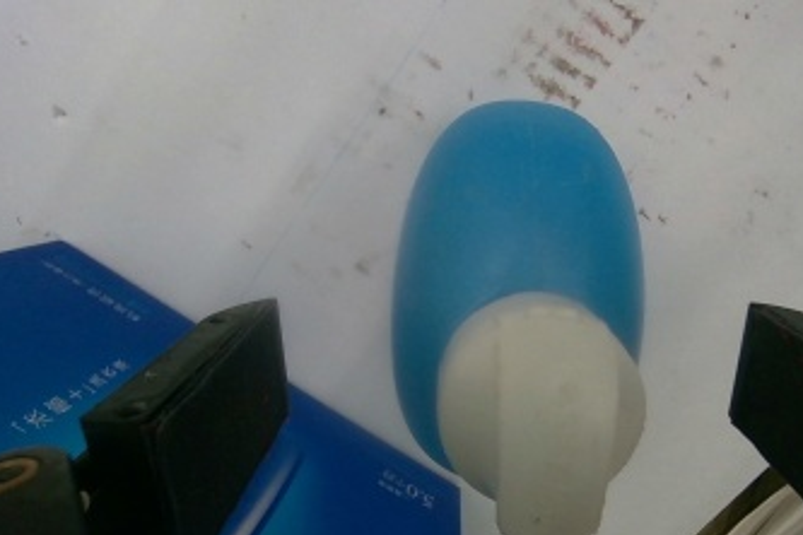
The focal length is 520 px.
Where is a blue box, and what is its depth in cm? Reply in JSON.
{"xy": [54, 372], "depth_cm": 19.5}
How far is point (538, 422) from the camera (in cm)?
7.4
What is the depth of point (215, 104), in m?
0.25
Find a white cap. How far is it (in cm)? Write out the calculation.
Position in the image: (541, 408)
Edges: (470, 319), (605, 495)
Apparent span = sqrt((605 - 470)^2 + (495 - 319)^2) = 222 px
Actual span: about 3.4 cm
Depth = focal length * actual span / apparent span = 520 * 3.4 / 222 = 8.0 cm
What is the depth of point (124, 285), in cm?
26.8
